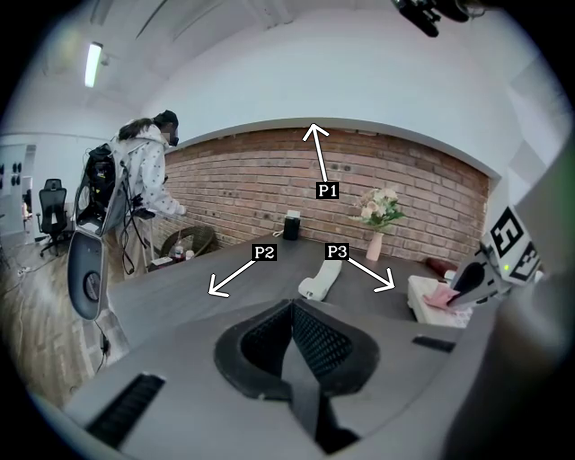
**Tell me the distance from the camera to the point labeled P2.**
approx. 22.5 centimetres

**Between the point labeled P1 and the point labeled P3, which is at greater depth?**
the point labeled P1

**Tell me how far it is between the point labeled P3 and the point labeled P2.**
approx. 47.8 centimetres

